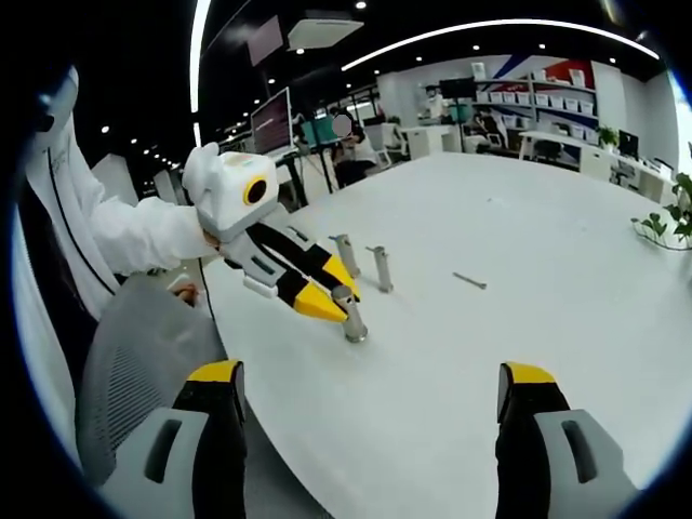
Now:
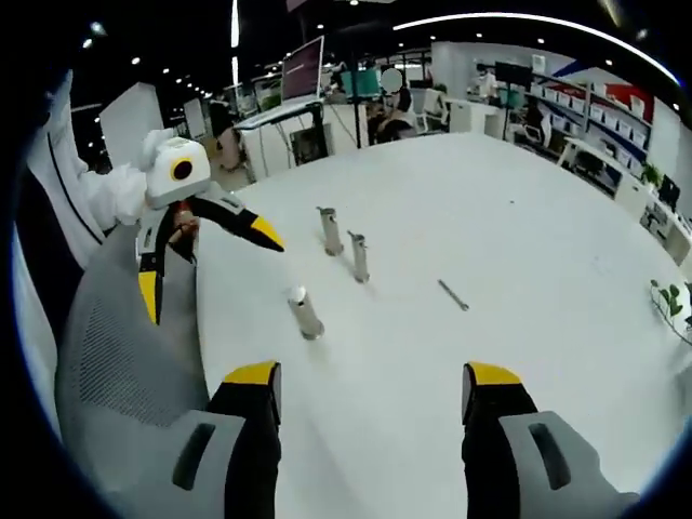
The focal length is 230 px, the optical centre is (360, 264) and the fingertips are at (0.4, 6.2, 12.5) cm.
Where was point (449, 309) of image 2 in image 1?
[470, 293]
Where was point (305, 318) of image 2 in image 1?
[350, 322]
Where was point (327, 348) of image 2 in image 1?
[373, 348]
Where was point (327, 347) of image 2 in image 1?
[373, 347]
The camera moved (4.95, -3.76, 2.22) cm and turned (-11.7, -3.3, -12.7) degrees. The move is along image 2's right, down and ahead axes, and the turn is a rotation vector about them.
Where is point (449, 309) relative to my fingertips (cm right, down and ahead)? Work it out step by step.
Match in image 1: (470, 293)
Lens distortion: small
Corrected for the turn = (470, 293) rotated by (11.7, 3.3, 12.7) degrees = (481, 272)
Disparity in y = 272 − 309 = -37 px
Pixels from centre = 272 − 264 = 8 px
Depth = (focal length × move down − pixels from centre × move ahead) ÷ disparity = (230 × (-3.76) − 8 × 2.22) ÷ (-37) = (-864.8 − 17.76) ÷ (-37) = -882.56 ÷ (-37) = 23.9 cm
Right of the camera ≈ 10.0 cm
Down from the camera ≈ 5.1 cm
Offset = (right, down, depth) − fingertips = (10.0, 5.1, 23.9) − (0.4, 6.2, 12.5) = (9.6, -1.1, 11.4) cm
Would closing now pinch that exact spot? no
